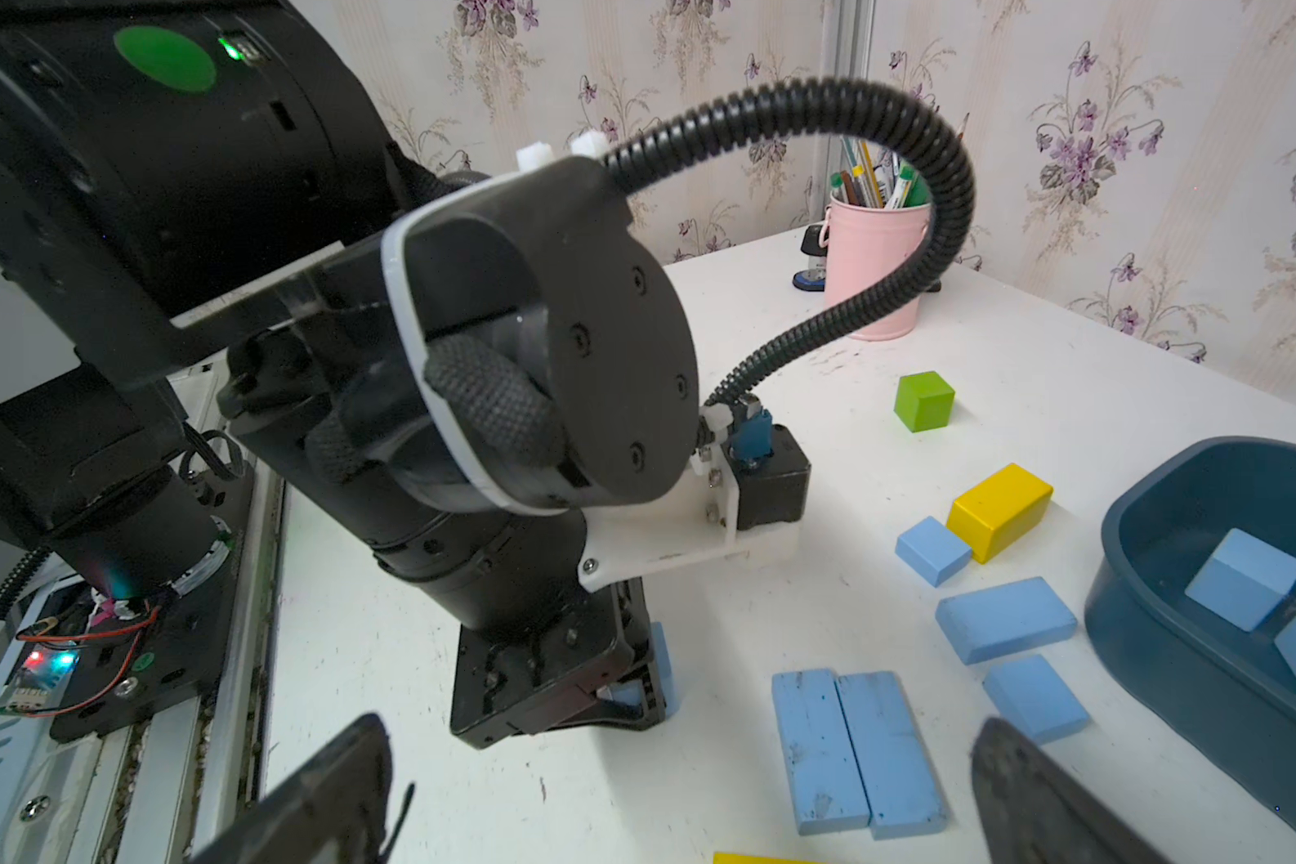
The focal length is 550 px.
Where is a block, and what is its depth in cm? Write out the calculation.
Position in the image: (888, 750)
Edges: (857, 761), (922, 746)
Apparent span = sqrt((922 - 857)**2 + (761 - 746)**2) = 67 px
Physical span ~ 3.0 cm
Depth = focal length * physical span / apparent span = 550 * 3.0 / 67 = 24.6 cm
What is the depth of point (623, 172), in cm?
10.7
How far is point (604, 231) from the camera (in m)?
0.11
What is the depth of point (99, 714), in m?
0.28
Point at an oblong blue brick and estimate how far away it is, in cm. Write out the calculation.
Position in the image: (818, 750)
Edges: (784, 757), (851, 744)
Apparent span = sqrt((851 - 784)**2 + (757 - 744)**2) = 68 px
Physical span ~ 3.0 cm
Depth = focal length * physical span / apparent span = 550 * 3.0 / 68 = 24.3 cm
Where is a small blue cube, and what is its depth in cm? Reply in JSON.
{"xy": [1243, 584], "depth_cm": 28.1}
